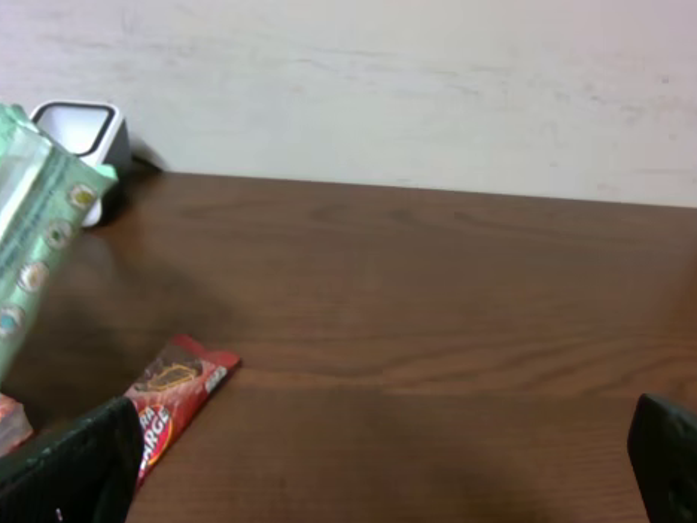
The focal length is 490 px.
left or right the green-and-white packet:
left
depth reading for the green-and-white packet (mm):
169
